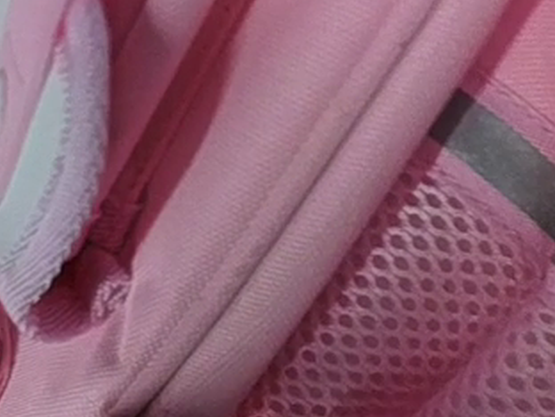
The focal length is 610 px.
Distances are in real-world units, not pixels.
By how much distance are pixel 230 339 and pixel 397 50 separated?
0.167 ft

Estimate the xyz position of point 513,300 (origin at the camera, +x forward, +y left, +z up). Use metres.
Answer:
(0.086, -0.035, -0.014)

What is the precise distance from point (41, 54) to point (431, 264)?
0.235 feet

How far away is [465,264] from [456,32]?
34mm

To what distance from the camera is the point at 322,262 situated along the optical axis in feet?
0.306

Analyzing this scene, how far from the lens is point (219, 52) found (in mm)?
101

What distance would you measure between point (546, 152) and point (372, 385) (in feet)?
0.146

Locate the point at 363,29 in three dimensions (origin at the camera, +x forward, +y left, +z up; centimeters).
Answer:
(8.7, -1.3, 2.6)

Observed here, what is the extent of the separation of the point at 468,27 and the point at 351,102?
2.1 cm

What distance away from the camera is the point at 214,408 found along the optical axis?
0.326 feet

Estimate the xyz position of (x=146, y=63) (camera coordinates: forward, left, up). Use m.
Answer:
(0.101, 0.022, 0.025)

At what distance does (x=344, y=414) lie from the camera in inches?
3.68

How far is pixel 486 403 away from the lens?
0.276 ft

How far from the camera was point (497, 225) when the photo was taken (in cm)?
9.0

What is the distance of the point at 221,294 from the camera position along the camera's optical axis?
0.095 metres

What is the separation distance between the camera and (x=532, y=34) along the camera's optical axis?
89 millimetres

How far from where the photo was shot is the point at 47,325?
10.5 cm
